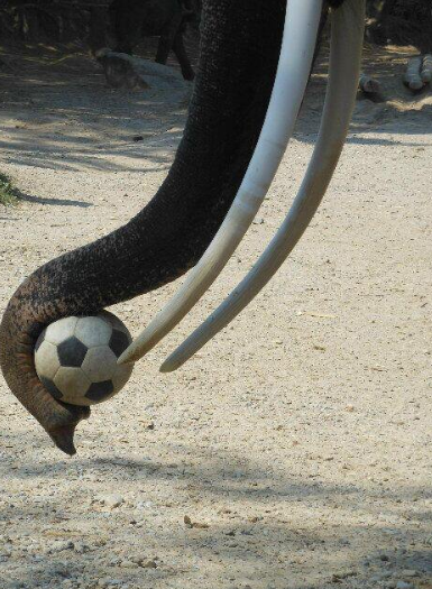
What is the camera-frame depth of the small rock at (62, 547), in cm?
571.1
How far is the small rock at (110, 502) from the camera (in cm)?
636.1
